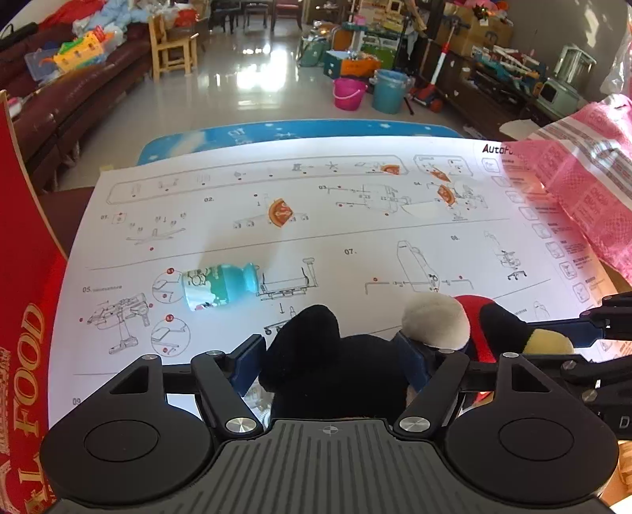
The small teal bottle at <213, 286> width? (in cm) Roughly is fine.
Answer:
3
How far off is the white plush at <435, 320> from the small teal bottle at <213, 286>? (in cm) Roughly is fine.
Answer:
16
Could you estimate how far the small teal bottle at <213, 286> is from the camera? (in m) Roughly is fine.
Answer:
0.22
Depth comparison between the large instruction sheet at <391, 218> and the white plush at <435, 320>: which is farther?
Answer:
large instruction sheet
